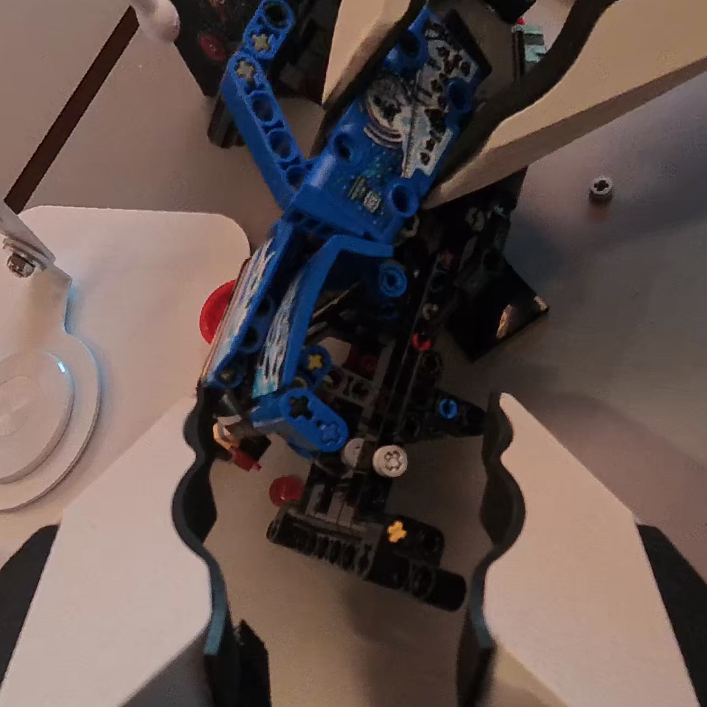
[request] How far is the spot at pixel (158, 703) from me, looking through this camera? Answer in a sentence.
[reply] Seen from the camera, the spot at pixel (158, 703) lies at a depth of 0.058 m.
[request] How far is the spot at pixel (224, 40) from me, looking through this camera? Answer in a sentence.
[reply] Seen from the camera, the spot at pixel (224, 40) lies at a depth of 0.273 m.
[request] How far is the spot at pixel (151, 50) from me, looking through this camera? Answer in a sentence.
[reply] Seen from the camera, the spot at pixel (151, 50) lies at a depth of 0.347 m.
[request] How far is the spot at pixel (137, 637) from me, looking through this camera? Answer in a sentence.
[reply] Seen from the camera, the spot at pixel (137, 637) lies at a depth of 0.065 m.
[request] How far is the spot at pixel (178, 574) from me, looking through this camera? Answer in a sentence.
[reply] Seen from the camera, the spot at pixel (178, 574) lies at a depth of 0.075 m.
